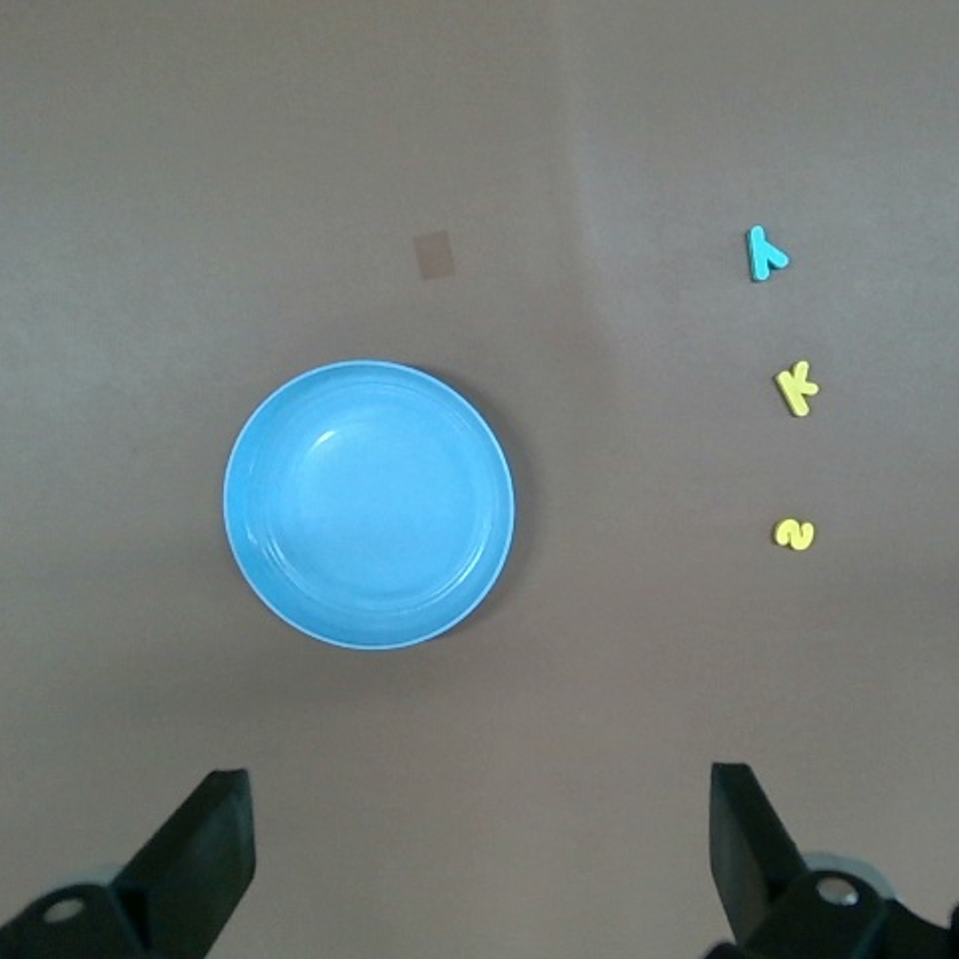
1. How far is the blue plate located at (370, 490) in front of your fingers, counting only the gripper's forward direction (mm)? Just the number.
379
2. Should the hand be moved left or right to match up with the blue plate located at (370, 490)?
left
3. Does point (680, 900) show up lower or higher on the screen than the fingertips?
lower
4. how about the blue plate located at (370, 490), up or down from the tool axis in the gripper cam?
up
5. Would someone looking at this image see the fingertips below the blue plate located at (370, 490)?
yes
